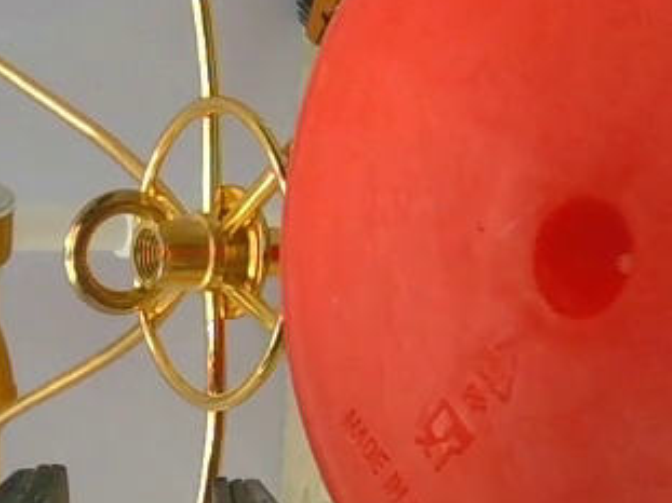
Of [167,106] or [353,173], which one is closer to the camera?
[353,173]

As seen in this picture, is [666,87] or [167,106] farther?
[167,106]

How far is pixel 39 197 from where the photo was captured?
558 mm

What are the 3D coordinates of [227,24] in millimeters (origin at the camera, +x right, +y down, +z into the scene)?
(-75, -153, 636)

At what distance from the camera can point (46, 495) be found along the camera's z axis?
108 mm

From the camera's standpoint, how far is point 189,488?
24.94 inches

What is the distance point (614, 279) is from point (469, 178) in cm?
1.5

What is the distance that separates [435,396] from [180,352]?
1.816 ft

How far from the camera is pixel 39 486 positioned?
0.111 m

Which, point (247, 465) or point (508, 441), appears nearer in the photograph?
point (508, 441)

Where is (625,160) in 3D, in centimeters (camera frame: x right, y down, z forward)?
(2.2, -0.7, 7.5)

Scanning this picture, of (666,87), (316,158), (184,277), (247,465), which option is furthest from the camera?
(247,465)

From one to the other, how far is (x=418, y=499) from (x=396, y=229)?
25 millimetres

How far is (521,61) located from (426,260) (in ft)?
0.061

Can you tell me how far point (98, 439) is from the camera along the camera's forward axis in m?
0.589

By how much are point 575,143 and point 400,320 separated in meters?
0.022

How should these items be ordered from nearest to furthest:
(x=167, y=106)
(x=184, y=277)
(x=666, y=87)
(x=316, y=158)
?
1. (x=666, y=87)
2. (x=316, y=158)
3. (x=184, y=277)
4. (x=167, y=106)

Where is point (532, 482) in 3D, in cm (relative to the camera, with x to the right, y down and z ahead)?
(1.6, 1.9, 7.9)

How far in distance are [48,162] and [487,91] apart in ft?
1.691

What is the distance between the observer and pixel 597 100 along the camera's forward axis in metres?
0.077

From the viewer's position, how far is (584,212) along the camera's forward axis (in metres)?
0.078

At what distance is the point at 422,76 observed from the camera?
8.8 cm

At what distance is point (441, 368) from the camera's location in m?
0.085
